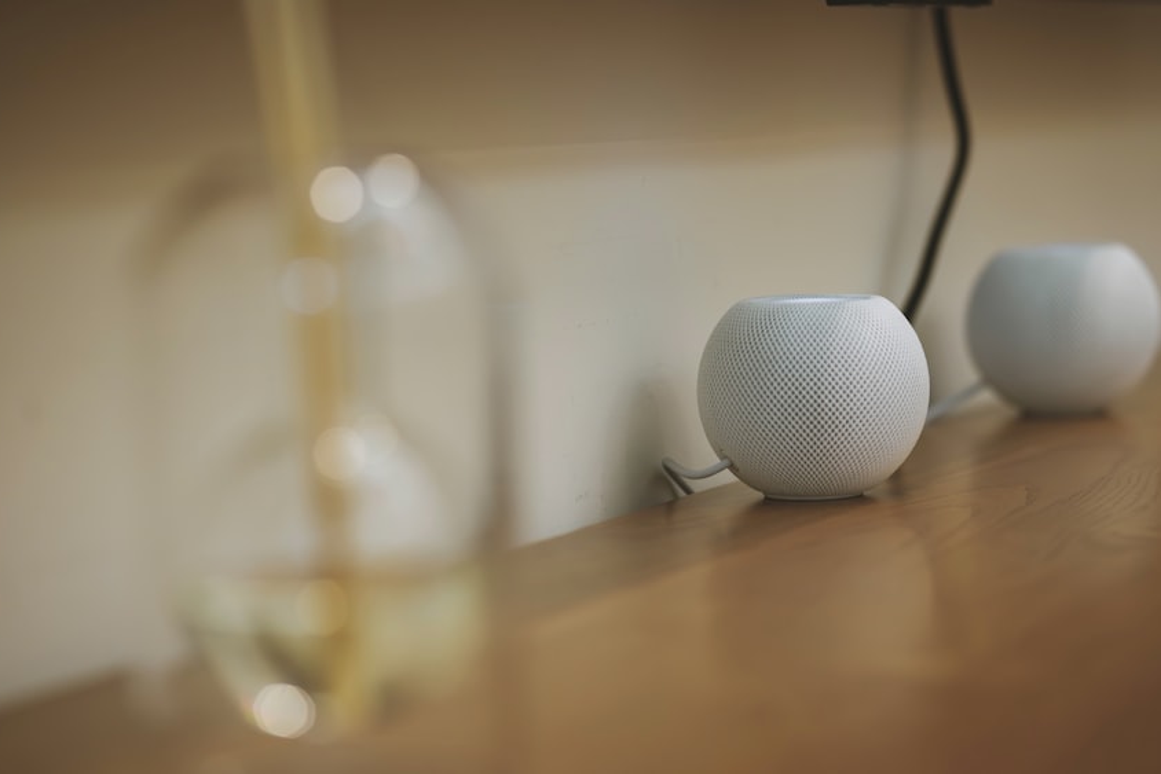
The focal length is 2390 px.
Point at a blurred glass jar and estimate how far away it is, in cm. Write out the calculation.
Position in the image: (325, 444)
Opposite edges: (312, 180), (333, 733)
Apparent span = √((333 - 312)² + (733 - 180)²) = 553 px
Real span ≈ 15.2 cm
Depth = focal length × real span / apparent span = 2390 × 15.2 / 553 = 65.7 cm
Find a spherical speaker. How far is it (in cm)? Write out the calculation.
Position in the image: (815, 392)
Opposite edges: (699, 397), (927, 389)
Apparent span = √((927 - 699)² + (397 - 389)²) = 228 px
Real span ≈ 9.5 cm
Depth = focal length × real span / apparent span = 2390 × 9.5 / 228 = 99.6 cm
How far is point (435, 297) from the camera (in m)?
0.664
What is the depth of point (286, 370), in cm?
65.0
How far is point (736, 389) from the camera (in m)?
0.996
